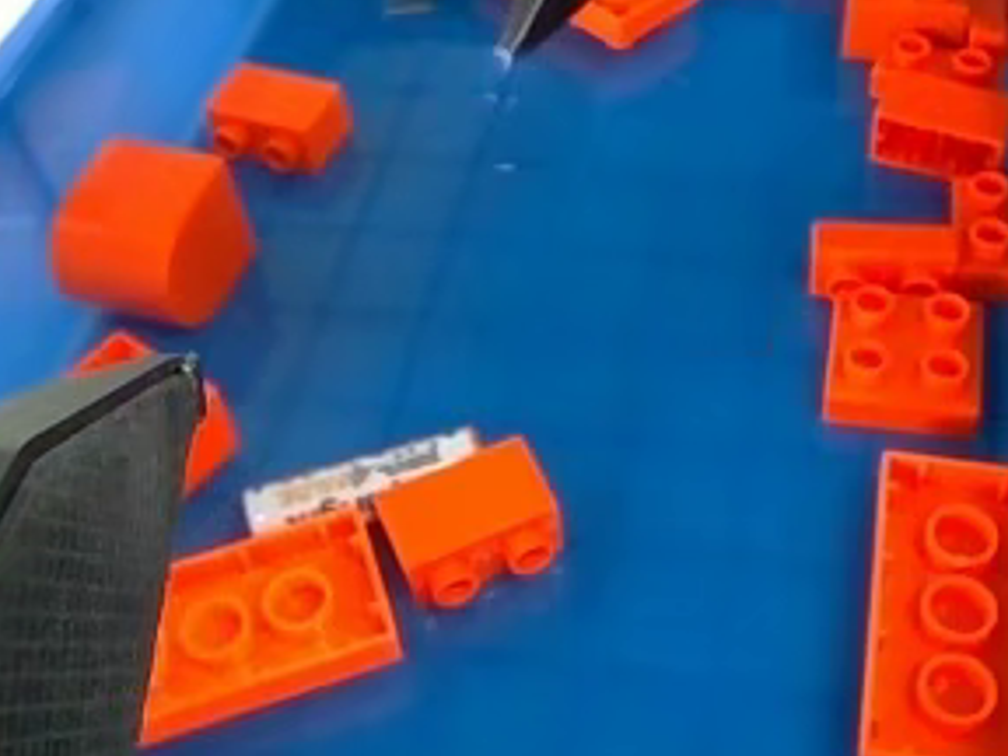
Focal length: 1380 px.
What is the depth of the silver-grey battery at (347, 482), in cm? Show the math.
Real span: about 4.4 cm
Edge pixels: (247, 512), (475, 446)
Span in pixels = sqrt((475 - 247)^2 + (512 - 446)^2) = 237 px
Distance = focal length * real span / span in pixels = 1380 * 4.4 / 237 = 25.6 cm
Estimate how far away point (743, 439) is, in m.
0.266
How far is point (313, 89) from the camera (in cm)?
32.6
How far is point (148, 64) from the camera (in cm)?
32.2
